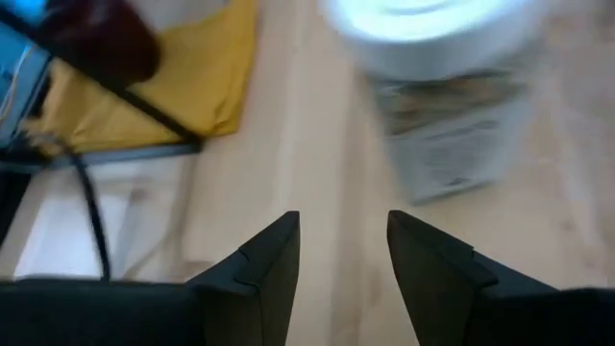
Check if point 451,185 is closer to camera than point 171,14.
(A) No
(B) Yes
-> B
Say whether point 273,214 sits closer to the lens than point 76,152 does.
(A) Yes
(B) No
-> A
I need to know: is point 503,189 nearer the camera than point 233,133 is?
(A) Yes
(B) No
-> A
